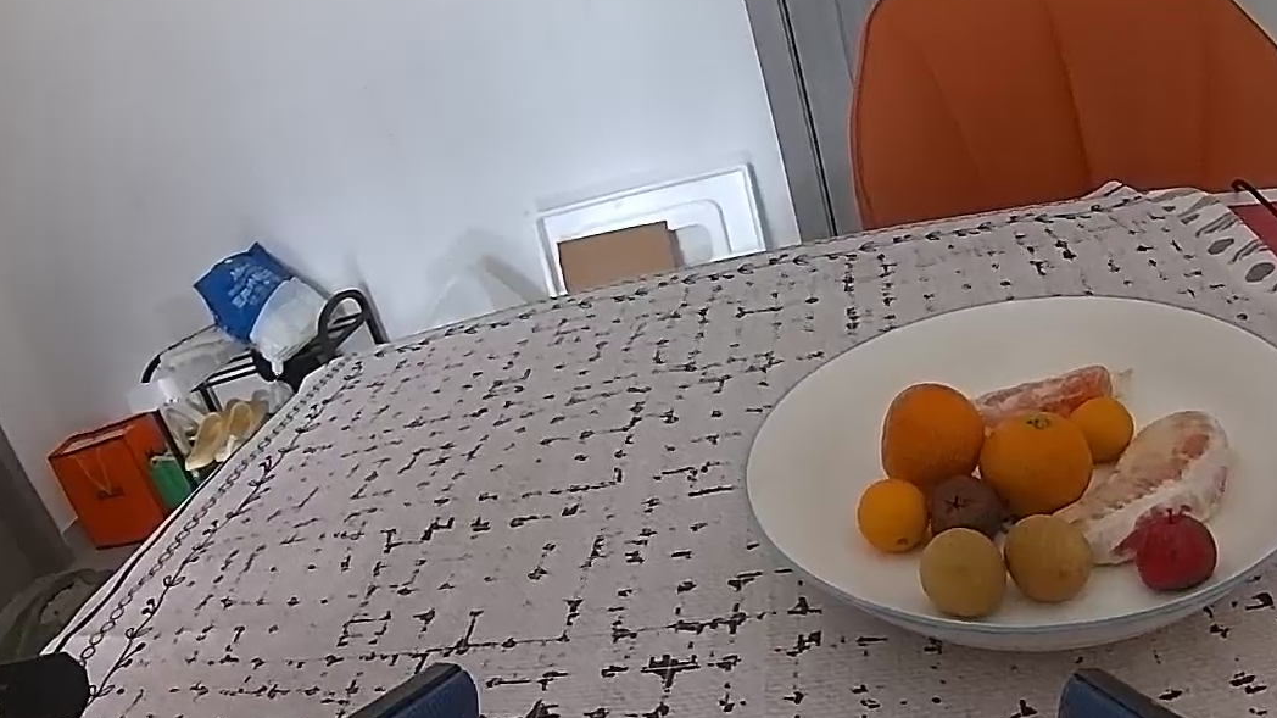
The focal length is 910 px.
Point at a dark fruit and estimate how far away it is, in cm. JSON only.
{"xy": [966, 505], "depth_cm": 29.4}
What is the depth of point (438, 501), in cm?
41.9
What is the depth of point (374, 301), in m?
1.986
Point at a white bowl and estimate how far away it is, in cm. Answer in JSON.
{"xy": [1275, 407], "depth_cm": 28.8}
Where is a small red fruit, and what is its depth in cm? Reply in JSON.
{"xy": [1177, 550], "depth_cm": 25.3}
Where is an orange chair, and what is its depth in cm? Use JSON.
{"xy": [1086, 90], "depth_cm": 80.9}
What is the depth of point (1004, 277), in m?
0.494
